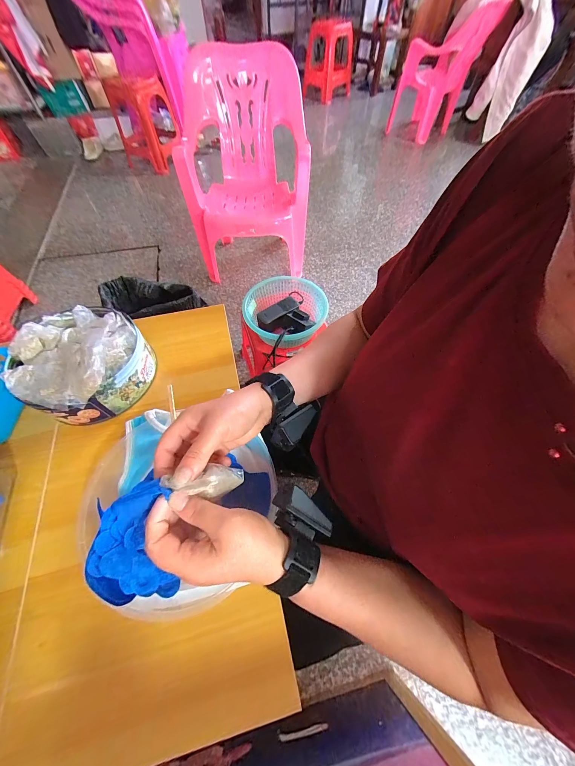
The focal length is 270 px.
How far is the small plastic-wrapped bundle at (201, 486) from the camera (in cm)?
27.0
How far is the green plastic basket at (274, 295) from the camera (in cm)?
79.4
